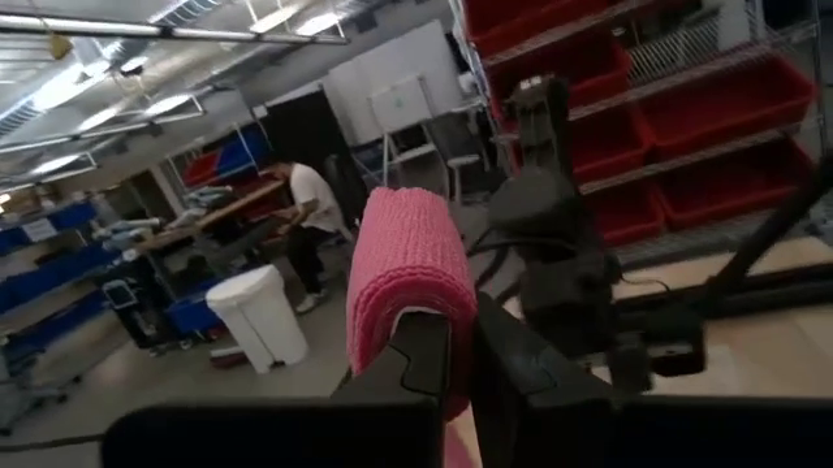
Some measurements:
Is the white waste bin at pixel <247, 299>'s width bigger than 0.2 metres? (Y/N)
Y
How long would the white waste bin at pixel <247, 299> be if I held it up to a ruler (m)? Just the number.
0.59
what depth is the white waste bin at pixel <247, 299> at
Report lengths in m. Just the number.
2.46
